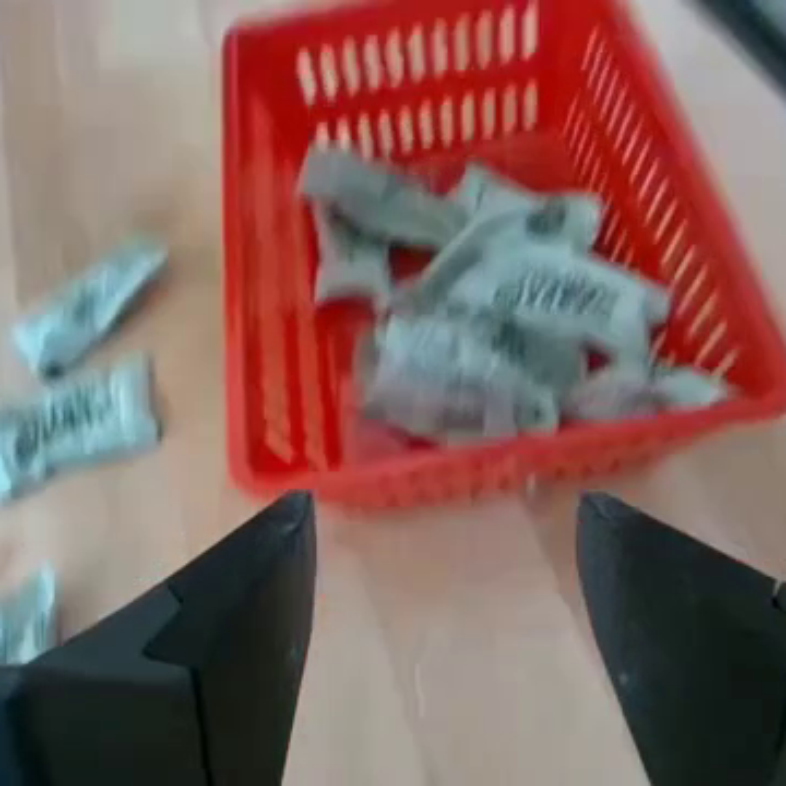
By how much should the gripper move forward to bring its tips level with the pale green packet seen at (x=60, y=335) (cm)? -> 12.2 cm
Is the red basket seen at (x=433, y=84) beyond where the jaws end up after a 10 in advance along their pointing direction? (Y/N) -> N
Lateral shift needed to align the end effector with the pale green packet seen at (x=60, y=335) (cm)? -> 11.4 cm to the left
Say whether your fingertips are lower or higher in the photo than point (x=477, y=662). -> higher
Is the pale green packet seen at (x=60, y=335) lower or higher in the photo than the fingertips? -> higher
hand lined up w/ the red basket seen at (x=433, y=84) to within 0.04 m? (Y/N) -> N
